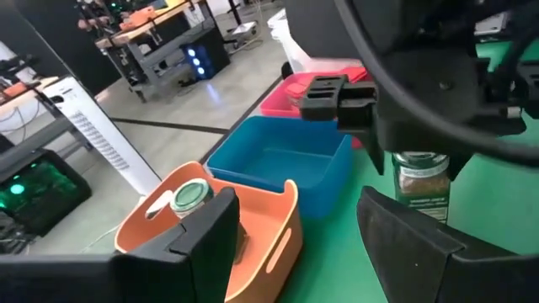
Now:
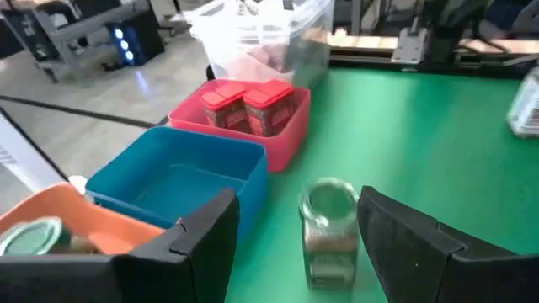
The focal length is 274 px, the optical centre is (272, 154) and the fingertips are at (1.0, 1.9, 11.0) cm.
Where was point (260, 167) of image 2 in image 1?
[344, 144]
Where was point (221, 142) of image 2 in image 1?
[308, 123]
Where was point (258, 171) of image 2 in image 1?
[342, 147]
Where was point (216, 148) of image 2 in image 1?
[304, 129]
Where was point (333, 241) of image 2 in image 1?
[427, 183]
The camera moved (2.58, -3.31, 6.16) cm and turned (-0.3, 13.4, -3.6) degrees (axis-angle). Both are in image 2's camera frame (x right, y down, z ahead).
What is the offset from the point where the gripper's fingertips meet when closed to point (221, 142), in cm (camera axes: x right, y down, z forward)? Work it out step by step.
In image 1: (308, 123)
Lens distortion: small
With the camera's turn undone = (308, 123) rotated by (0.3, -13.4, 3.6) degrees = (246, 122)
Parallax in x = 246 − 221 = 25 px
Pixels from centre = 246 − 272 = -26 px
Depth = (focal length × move right − pixels from centre × move ahead) / parallax = (274 × 2.58 − (-26) × 6.16) / 25 = (706.92 − (-160.16)) / 25 = 867.08 / 25 = 34.7 cm
Right of the camera = (x − centre x) × depth / focal length = (221 − 272) × 34.7 / 274 = -6.5 cm
Down from the camera = (y − centre y) × depth / focal length = (142 − 154) × 34.7 / 274 = -1.5 cm
From the fingertips = (right, down, depth) − fingertips = (-6.5, -1.5, 34.7) − (1.0, 1.9, 11.0) = (-7.5, -3.4, 23.7) cm
Is that point where the fingertips would close? no
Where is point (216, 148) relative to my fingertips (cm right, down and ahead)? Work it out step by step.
In image 1: (304, 129)
Lens distortion: small
With the camera's turn undone = (304, 129) rotated by (0.3, -13.4, 3.6) degrees = (241, 128)
Parallax in x = 241 − 216 = 25 px
Pixels from centre = 241 − 272 = -31 px
Depth = (focal length × move right − pixels from centre × move ahead) / parallax = (274 × 2.58 − (-31) × 6.16) / 25 = (706.92 − (-190.96)) / 25 = 897.88 / 25 = 35.9 cm
Right of the camera = (x − centre x) × depth / focal length = (216 − 272) × 35.9 / 274 = -7.3 cm
Down from the camera = (y − centre y) × depth / focal length = (148 − 154) × 35.9 / 274 = -0.8 cm
From the fingertips = (right, down, depth) − fingertips = (-7.3, -0.8, 35.9) − (1.0, 1.9, 11.0) = (-8.3, -2.7, 24.9) cm
Is that point where the fingertips would close? no
